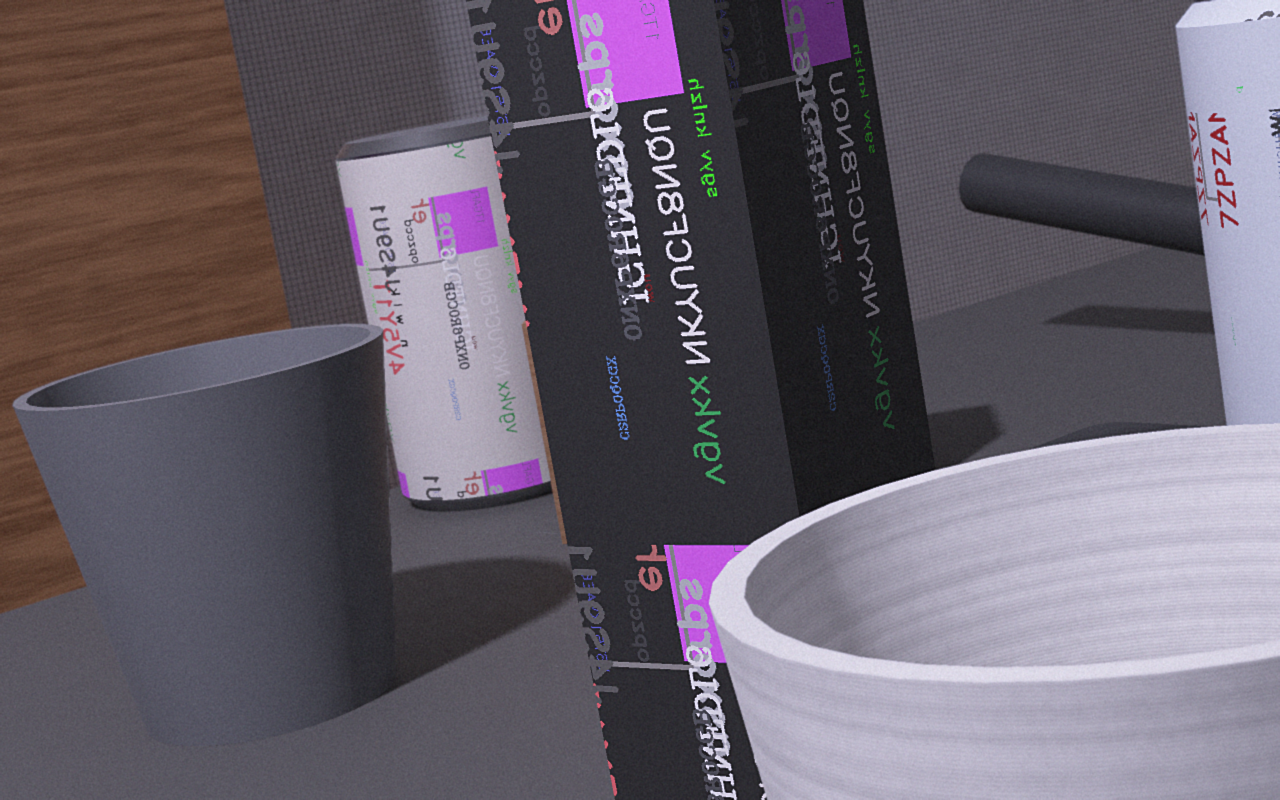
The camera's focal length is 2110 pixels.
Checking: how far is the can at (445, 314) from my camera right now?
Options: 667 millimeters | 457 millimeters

667 millimeters

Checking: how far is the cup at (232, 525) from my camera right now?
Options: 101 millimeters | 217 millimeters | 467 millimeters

467 millimeters

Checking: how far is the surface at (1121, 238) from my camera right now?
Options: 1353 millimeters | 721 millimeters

721 millimeters

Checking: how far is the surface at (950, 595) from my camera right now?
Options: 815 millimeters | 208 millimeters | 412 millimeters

208 millimeters

